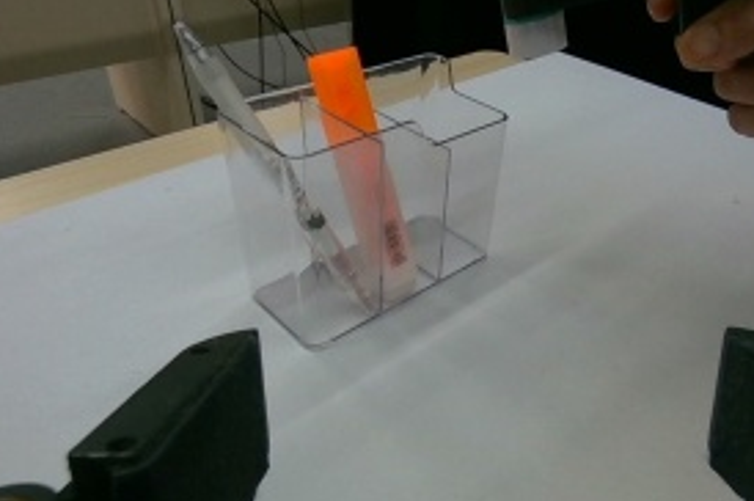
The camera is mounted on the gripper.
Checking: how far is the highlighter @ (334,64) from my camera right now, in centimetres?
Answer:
26.5
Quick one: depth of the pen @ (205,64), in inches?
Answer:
9.3
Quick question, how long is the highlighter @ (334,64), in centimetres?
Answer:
11.9
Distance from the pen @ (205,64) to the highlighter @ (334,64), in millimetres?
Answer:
56
